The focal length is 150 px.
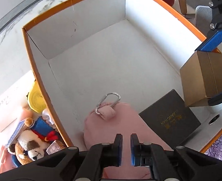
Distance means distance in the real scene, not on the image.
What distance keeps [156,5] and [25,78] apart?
0.265m

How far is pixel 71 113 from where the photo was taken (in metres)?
0.238

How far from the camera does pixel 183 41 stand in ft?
0.642

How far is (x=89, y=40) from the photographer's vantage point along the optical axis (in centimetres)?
31.0

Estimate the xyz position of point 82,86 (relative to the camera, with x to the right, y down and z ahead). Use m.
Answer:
(-0.051, -0.007, 0.272)

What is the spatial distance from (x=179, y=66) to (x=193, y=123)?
0.339ft

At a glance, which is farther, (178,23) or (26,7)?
(26,7)

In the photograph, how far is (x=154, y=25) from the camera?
239 mm

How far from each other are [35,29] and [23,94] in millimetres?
118

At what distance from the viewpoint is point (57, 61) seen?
0.983 ft

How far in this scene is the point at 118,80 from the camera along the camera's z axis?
27.0 centimetres

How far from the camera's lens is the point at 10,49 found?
34.5cm

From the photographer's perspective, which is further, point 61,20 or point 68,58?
point 68,58

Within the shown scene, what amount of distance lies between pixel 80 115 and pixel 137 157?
172 mm

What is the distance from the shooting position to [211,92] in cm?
12.7

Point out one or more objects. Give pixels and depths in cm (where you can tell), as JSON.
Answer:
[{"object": "dark flat case", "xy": [169, 118], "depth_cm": 21.0}, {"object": "pink pouch", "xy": [115, 128]}, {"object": "marble desk", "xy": [5, 51], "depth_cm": 34.6}, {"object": "white pack", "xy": [5, 103], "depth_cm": 25.0}, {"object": "plush dog", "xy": [30, 148], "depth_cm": 18.6}]

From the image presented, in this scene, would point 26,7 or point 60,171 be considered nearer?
point 60,171

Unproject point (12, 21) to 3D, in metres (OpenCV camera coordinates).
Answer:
(-0.909, -0.628, 1.056)
